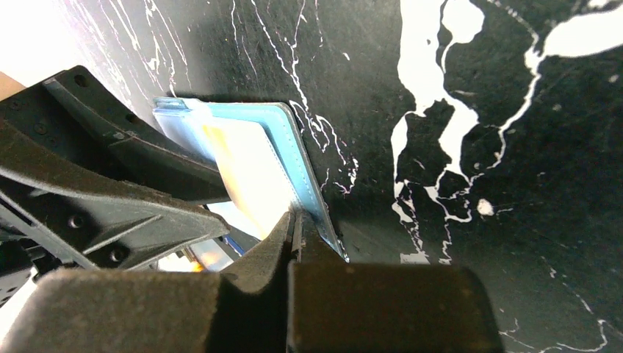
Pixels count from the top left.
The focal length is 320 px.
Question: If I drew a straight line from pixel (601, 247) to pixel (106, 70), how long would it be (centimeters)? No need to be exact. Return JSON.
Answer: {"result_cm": 40}

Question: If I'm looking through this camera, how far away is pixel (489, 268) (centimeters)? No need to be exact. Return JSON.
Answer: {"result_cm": 9}

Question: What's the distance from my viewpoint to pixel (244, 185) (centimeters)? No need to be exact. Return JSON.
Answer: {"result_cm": 17}

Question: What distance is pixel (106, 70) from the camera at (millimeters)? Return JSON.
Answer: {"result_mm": 326}

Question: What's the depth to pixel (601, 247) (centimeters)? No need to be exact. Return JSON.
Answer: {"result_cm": 6}

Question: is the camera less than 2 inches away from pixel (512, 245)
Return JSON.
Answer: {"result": false}

